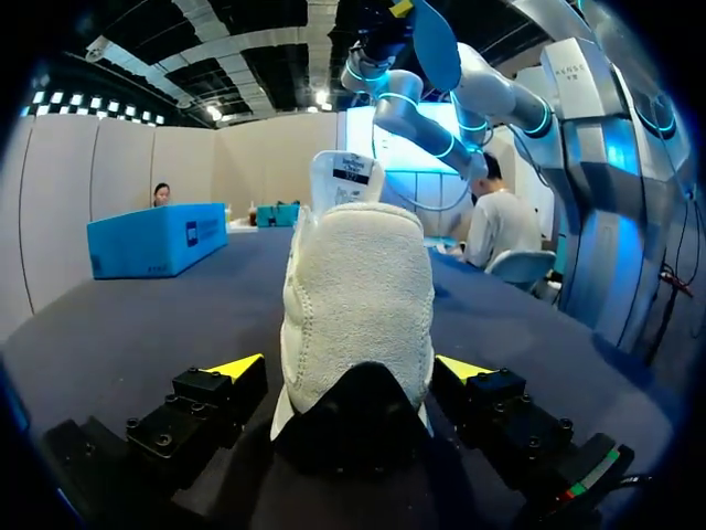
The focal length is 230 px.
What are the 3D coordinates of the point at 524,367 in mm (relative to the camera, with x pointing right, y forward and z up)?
(159, 157, -89)

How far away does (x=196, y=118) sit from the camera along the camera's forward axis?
3.749 m

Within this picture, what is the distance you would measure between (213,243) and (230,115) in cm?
589.6

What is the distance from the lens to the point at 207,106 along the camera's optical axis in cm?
366.7

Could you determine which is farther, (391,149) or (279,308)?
(391,149)

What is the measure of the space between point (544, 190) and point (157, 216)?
324.4 cm

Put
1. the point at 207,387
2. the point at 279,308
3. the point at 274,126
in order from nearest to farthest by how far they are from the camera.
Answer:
the point at 207,387 < the point at 279,308 < the point at 274,126

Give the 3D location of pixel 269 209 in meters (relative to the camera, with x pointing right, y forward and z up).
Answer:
(-0.611, 1.641, 0.460)

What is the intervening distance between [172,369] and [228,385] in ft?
0.459

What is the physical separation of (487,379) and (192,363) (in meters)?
0.210

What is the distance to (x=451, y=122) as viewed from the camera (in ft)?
4.922

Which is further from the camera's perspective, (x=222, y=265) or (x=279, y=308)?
(x=222, y=265)

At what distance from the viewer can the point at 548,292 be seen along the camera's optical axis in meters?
1.363

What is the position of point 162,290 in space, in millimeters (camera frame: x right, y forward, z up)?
(-314, 295, -34)

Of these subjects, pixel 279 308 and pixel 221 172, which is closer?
pixel 279 308

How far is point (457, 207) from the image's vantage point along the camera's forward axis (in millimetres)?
1878

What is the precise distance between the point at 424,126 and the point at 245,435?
584mm

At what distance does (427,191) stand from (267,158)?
5.506ft

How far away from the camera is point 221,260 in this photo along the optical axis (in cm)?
49.3

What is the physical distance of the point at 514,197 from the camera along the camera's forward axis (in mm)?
843

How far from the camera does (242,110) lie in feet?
14.053

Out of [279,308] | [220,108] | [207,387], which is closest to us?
[207,387]

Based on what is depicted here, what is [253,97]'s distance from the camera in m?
3.816
